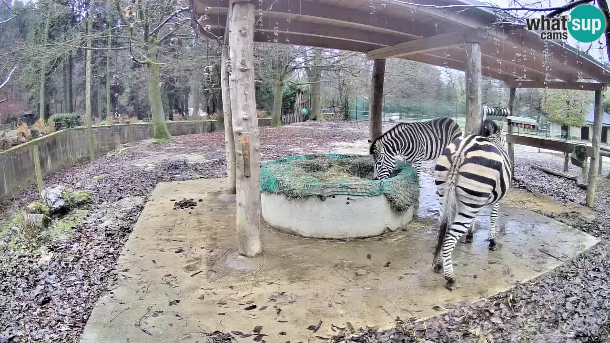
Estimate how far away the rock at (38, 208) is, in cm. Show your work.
Edges: (26, 206), (49, 211)
Real span: about 38.3 cm
Apparent span = sqrt((49 - 26)^2 + (211 - 206)^2) = 24 px
Focal length: about 410 px
Depth = focal length * real span / apparent span = 410 * 38.3 / 24 = 654.3 cm
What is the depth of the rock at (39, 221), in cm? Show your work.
Edges: (29, 214), (49, 225)
Real span: about 35.5 cm
Apparent span = sqrt((49 - 29)^2 + (225 - 214)^2) = 23 px
Depth = focal length * real span / apparent span = 410 * 35.5 / 23 = 632.8 cm
